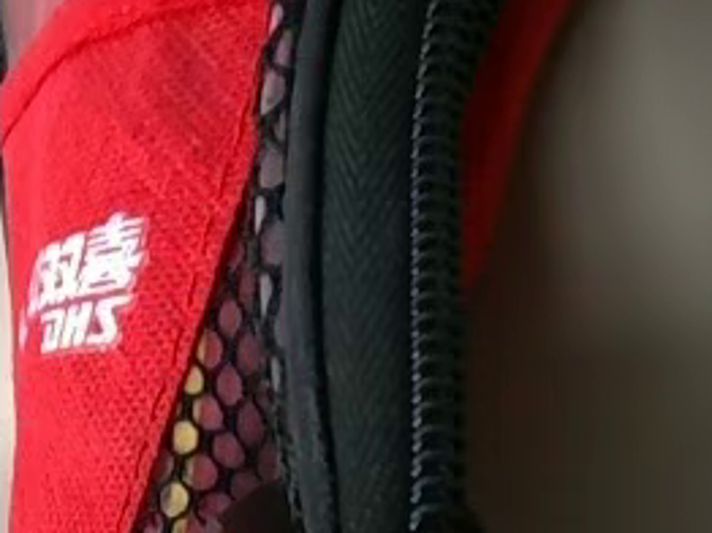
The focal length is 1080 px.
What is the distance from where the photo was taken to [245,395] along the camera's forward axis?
99mm

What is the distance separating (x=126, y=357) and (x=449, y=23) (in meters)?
0.052

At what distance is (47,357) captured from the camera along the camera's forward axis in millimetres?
125

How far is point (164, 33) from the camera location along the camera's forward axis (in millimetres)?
128

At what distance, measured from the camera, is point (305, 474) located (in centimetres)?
7.0

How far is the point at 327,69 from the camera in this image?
7.9 centimetres

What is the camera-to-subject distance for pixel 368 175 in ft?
0.247

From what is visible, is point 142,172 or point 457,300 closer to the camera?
point 457,300

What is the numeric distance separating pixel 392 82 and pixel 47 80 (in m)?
0.080

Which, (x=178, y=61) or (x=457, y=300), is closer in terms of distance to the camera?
(x=457, y=300)

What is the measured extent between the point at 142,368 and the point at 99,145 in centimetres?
3.2

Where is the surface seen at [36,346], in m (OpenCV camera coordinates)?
(-0.039, 0.010, 0.128)

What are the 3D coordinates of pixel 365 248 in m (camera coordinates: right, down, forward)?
(0.001, -0.001, 0.074)

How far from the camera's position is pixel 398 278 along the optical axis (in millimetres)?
73

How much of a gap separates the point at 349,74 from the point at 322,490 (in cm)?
2.9

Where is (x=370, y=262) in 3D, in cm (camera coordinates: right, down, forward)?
(0.1, 0.0, 7.3)

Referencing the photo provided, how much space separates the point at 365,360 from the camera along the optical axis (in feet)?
0.232

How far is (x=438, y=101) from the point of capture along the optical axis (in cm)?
7.8

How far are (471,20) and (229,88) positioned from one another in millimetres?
42
